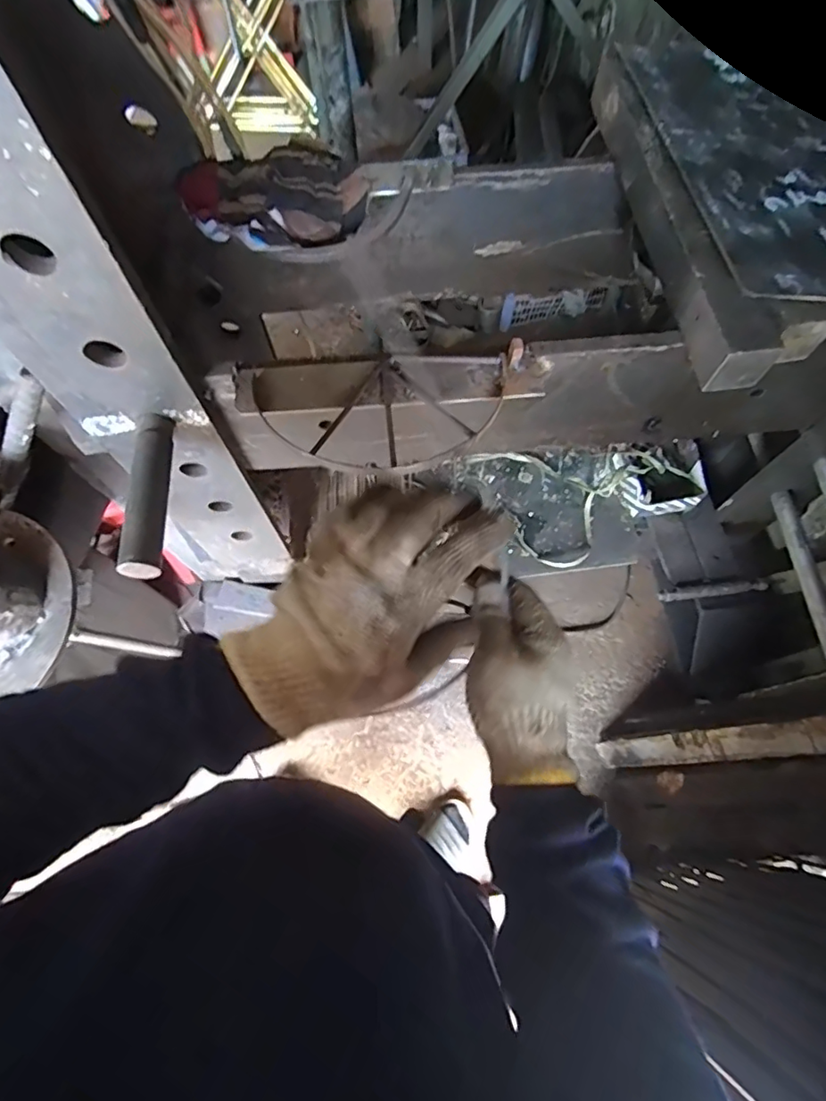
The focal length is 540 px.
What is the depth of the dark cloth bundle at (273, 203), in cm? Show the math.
Endpoints: (181, 201), (369, 189)
True span: about 20.3 cm
Span in pixels = sqrt((369 - 181)^2 + (201 - 189)^2) = 188 px
Depth = focal length * true span / span in pixels = 540 * 20.3 / 188 = 58.3 cm
